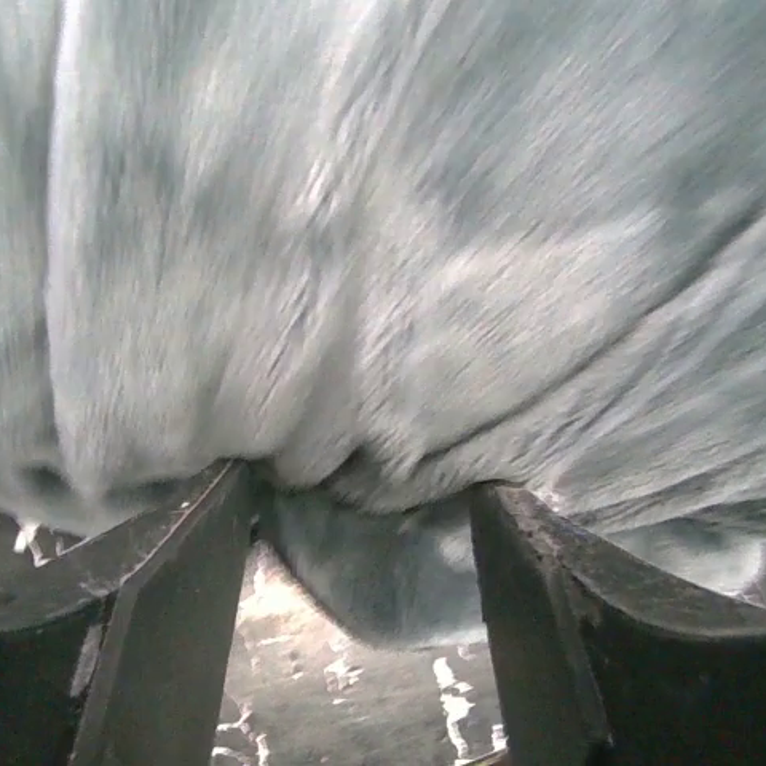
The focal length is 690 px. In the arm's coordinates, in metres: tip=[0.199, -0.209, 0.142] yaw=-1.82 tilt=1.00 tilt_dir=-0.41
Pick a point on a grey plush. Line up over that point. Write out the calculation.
Grey plush: at (607, 251)
Where the gripper would land: (356, 471)
Gap right in the picture ≈ 0.033 m
Gap up in the picture ≈ 0.037 m
Picture right, in the arm's axes = (cos(yaw), sin(yaw)) = (cos(-1.82), sin(-1.82)) = (-0.247, -0.969)
Picture up, in the arm's axes = (-sin(yaw), cos(yaw)) = (0.969, -0.247)
Move = gap right * picture right + gap up * picture up = 0.033 * (-0.247, -0.969) + 0.037 * (0.969, -0.247) = (0.028, -0.041) m
Goal = tip + move = (0.199, -0.209) + (0.028, -0.041) = (0.227, -0.250) m
Length of the move = sqrt(0.028^2 + (-0.041)^2) = 0.050 m
Lined up to begin with (within 0.02 m)? 0.050 >= 0.02, so no
